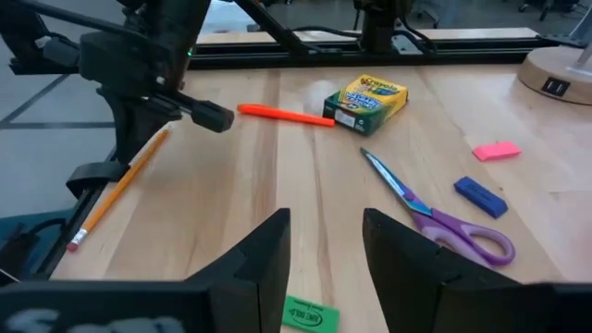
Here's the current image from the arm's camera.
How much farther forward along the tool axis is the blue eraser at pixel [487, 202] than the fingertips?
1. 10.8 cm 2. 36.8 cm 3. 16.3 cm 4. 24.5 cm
3

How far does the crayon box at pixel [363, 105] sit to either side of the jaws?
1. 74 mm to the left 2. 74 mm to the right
2

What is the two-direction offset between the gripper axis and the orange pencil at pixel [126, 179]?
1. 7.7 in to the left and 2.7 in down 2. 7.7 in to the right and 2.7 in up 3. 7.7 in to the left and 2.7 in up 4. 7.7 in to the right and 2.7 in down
1

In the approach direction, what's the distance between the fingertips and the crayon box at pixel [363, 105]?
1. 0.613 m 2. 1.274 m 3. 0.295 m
3

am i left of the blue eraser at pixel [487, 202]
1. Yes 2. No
1

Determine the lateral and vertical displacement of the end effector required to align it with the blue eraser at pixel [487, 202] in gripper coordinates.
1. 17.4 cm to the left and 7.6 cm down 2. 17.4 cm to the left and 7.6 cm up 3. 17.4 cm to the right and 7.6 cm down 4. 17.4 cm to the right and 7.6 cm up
3

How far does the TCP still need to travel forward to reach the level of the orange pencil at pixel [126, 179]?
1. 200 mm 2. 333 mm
1

